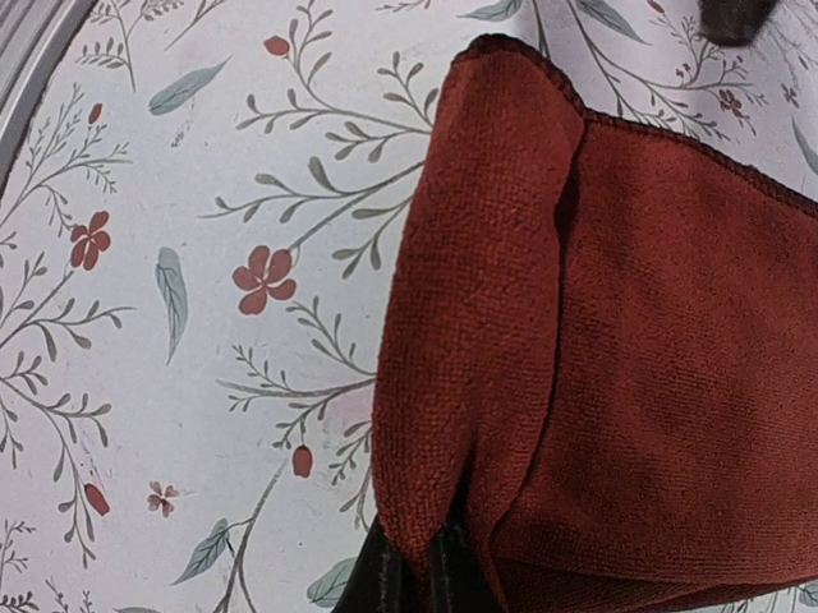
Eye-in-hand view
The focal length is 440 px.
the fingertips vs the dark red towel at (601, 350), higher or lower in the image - lower
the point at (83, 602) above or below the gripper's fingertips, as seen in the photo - below
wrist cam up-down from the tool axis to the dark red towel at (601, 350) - 3.5 centimetres up
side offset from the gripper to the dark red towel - 4.5 centimetres to the right
